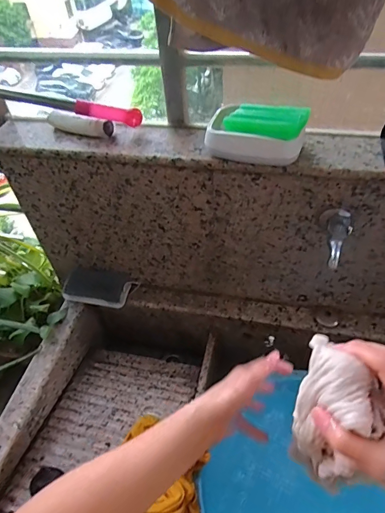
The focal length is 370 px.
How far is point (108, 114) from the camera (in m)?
0.569
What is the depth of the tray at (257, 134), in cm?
53.2
